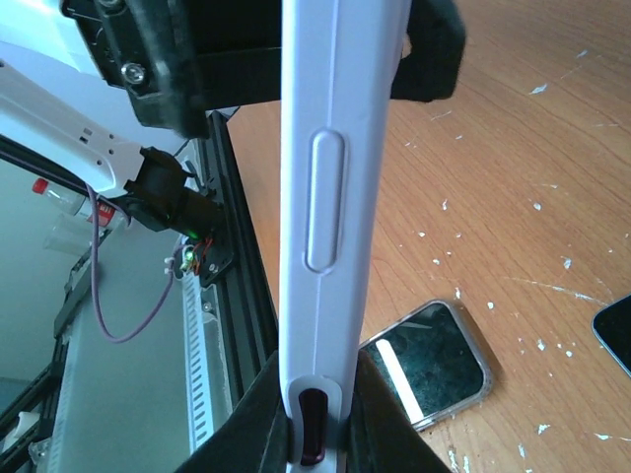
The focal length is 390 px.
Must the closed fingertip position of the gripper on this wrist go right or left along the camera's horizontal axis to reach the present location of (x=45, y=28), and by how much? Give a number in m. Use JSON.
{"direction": "left", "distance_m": 0.165}

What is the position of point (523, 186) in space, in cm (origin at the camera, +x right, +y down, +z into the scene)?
(15.9, -3.7, 29.2)

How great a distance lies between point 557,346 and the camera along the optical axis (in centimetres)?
23.6

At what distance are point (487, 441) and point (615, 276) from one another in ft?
0.422

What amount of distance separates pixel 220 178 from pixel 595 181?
497 mm

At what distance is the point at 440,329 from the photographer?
0.911ft

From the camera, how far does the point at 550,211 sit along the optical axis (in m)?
0.271

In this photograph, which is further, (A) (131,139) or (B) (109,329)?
(A) (131,139)

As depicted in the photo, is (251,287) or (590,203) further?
(251,287)

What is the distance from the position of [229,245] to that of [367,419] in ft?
1.502

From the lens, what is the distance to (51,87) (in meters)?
0.663

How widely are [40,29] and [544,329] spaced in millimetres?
367

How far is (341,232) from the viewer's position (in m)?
0.048

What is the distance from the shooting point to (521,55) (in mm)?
342

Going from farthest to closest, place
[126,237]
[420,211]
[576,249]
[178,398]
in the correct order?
[126,237]
[178,398]
[420,211]
[576,249]

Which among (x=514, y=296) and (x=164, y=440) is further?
(x=164, y=440)

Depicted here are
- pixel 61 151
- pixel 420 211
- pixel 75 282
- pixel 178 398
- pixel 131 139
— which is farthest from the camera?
pixel 75 282

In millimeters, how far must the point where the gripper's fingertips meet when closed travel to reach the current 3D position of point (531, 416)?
202

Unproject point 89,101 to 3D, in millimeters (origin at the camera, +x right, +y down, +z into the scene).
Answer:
(-412, -244, 696)

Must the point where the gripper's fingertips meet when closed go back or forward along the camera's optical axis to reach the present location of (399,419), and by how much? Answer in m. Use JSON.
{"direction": "back", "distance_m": 0.030}

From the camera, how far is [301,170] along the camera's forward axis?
0.148 feet

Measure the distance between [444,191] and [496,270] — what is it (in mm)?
88

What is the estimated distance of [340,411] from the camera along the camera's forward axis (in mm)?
61

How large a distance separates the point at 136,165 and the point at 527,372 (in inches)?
17.06

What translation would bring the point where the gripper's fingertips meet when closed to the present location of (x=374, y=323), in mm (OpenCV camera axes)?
(49, 43, 234)

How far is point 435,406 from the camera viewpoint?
0.850 feet

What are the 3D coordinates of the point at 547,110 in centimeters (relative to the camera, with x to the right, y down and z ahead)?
(18.5, -9.8, 30.3)
